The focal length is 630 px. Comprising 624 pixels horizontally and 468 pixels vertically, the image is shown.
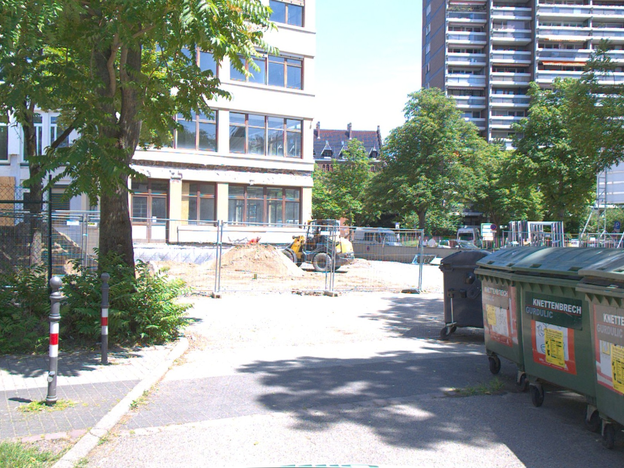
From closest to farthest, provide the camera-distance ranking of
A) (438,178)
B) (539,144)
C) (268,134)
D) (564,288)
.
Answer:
(564,288) < (539,144) < (268,134) < (438,178)

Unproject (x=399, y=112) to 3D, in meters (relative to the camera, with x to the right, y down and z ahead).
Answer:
(7.05, -9.30, 50.66)

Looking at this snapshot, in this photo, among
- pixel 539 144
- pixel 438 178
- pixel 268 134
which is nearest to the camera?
pixel 539 144

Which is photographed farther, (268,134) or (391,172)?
(391,172)

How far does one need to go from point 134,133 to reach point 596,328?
7.11m

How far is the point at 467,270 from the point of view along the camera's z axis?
10.4 metres

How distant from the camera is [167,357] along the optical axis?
26.2 feet

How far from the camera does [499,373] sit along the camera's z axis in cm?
734

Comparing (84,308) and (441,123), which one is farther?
(441,123)

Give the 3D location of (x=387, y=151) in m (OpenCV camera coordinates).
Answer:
(5.90, -6.16, 49.47)

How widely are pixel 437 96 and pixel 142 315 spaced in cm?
4683

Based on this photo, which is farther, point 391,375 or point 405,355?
point 405,355

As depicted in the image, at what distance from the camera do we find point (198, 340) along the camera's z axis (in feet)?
31.0

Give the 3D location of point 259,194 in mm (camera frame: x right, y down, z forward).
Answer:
(-3708, -2628, 44262)

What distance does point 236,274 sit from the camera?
87.9ft

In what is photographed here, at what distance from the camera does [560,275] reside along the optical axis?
18.4 feet

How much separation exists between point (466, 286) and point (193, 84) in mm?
5315

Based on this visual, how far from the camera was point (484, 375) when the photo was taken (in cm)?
748

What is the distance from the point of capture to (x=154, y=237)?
1410 inches

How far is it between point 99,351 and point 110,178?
7.09 ft

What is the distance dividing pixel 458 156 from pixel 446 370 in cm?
4630

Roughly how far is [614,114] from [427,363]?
7.54 meters

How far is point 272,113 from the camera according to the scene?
1543 inches
